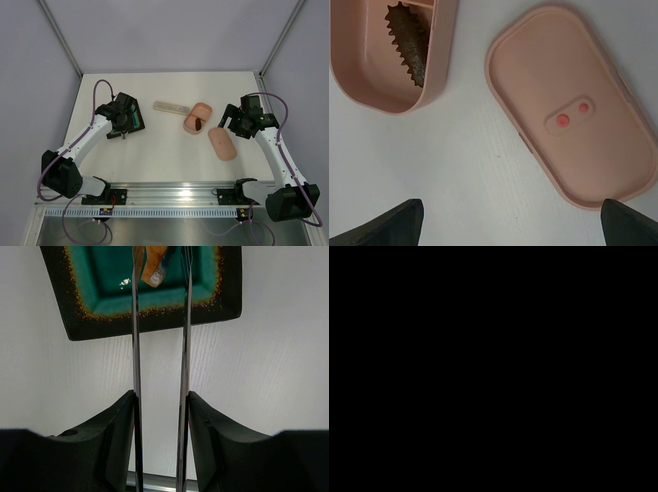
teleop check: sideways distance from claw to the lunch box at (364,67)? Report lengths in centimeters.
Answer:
Left 15.0 cm
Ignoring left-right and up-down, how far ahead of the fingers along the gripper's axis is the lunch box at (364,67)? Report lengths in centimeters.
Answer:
About 20.1 cm
